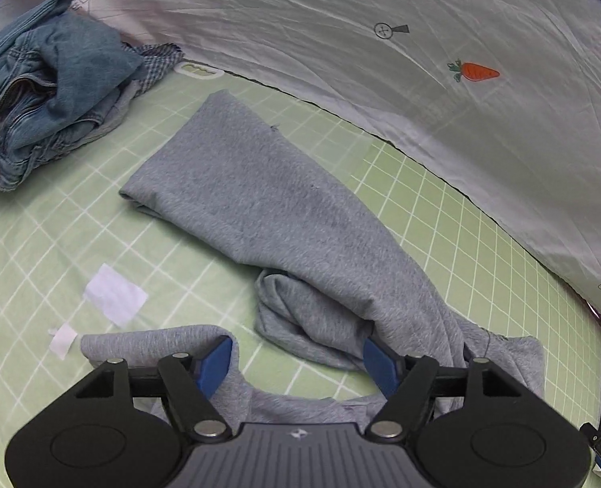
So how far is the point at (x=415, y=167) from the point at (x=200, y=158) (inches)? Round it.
12 in
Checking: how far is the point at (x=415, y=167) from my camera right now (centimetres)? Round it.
43 cm
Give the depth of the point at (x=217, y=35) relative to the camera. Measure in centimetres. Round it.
43 cm
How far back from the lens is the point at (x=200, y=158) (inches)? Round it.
13 in
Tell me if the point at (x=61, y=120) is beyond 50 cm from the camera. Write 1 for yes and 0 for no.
0
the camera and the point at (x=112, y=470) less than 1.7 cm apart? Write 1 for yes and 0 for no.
0
